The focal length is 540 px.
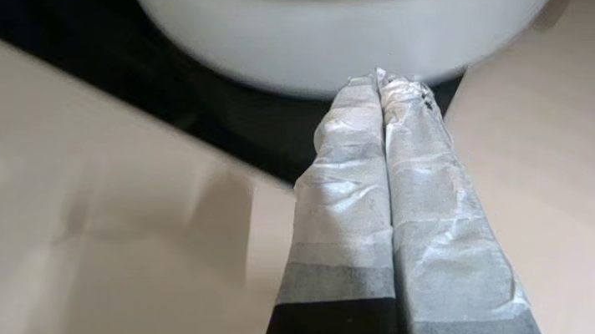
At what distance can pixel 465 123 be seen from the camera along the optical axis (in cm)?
32.0

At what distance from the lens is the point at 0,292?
0.31 metres

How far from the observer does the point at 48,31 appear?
0.38 meters

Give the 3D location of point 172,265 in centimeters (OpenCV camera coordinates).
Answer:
(-6.8, 5.4, 30.9)

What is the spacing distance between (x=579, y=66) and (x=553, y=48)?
0.02 m

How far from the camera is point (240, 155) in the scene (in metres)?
0.33

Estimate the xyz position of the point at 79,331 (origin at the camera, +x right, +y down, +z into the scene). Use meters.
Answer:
(-0.114, 0.086, 0.301)

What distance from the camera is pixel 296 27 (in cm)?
26.5

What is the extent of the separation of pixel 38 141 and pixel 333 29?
20.3 centimetres

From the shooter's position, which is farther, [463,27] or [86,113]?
[86,113]

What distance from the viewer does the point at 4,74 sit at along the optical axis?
36.7cm

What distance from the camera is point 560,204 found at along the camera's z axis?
0.29 meters

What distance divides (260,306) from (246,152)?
90 millimetres

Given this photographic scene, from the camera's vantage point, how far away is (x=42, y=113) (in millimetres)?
353

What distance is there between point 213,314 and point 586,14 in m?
0.30

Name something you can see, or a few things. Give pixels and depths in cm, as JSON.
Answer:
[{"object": "pot", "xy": [317, 32], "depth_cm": 26.7}]

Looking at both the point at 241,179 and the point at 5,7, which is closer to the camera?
the point at 241,179

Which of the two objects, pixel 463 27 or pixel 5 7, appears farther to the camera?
pixel 5 7
